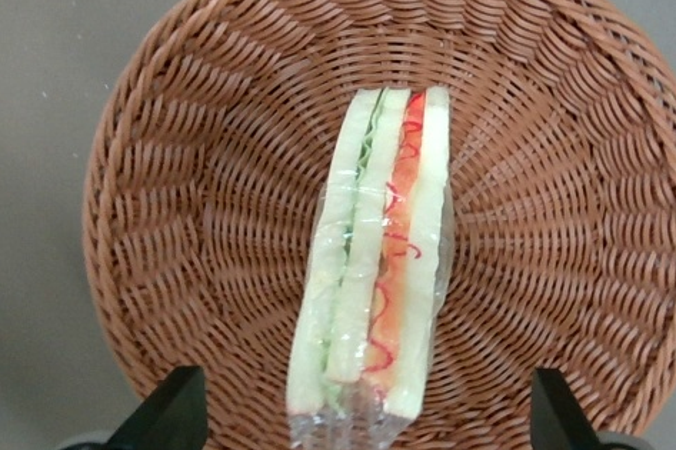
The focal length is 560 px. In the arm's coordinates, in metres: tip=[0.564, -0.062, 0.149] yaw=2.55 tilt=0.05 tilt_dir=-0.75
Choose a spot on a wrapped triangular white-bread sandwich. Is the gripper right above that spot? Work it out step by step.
Wrapped triangular white-bread sandwich: at (375, 265)
Spot straight below the gripper: (383, 331)
Gap right in the picture: about -0.005 m
Gap up in the picture: about 0.020 m
Picture right, in the arm's axes = (cos(yaw), sin(yaw)) = (cos(2.55), sin(2.55)) = (-0.830, 0.558)
Picture up, in the arm's axes = (-sin(yaw), cos(yaw)) = (-0.558, -0.830)
Move = gap right * picture right + gap up * picture up = -0.005 * (-0.830, 0.558) + 0.020 * (-0.558, -0.830) = (-0.007, -0.019) m
New position = tip + move = (0.564, -0.062) + (-0.007, -0.019) = (0.557, -0.081) m
Distance to move = sqrt((-0.007)^2 + (-0.019)^2) = 0.02025 m
Lined up (within 0.02 m)? 0.02025 >= 0.02, so no
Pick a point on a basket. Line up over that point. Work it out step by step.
Basket: at (239, 49)
Spot straight below the gripper: (383, 331)
Gap right in the picture: about -0.076 m
Gap up in the picture: about 0.107 m
Picture right, in the arm's axes = (cos(yaw), sin(yaw)) = (cos(2.55), sin(2.55)) = (-0.830, 0.558)
Picture up, in the arm's axes = (-sin(yaw), cos(yaw)) = (-0.558, -0.830)
Move = gap right * picture right + gap up * picture up = -0.076 * (-0.830, 0.558) + 0.107 * (-0.558, -0.830) = (0.003, -0.131) m
New position = tip + move = (0.564, -0.062) + (0.003, -0.131) = (0.567, -0.193) m
Distance to move = sqrt(0.003^2 + (-0.131)^2) = 0.131 m
Lined up already (within 0.02 m)? 0.131 >= 0.02, so no
